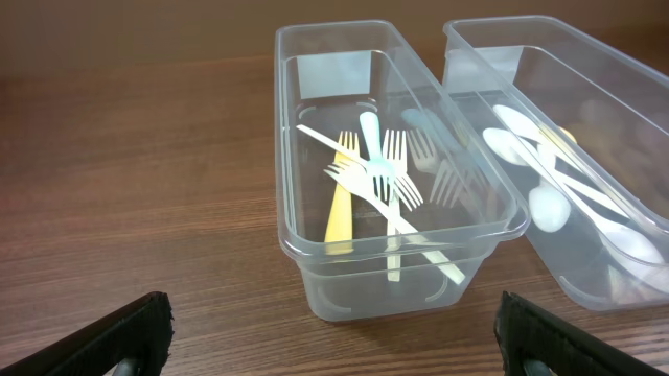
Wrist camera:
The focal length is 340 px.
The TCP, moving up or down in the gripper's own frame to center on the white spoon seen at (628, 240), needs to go 1.7 inches down.
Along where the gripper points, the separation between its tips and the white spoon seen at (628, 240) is 3.7 inches.
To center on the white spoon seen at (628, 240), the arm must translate right.
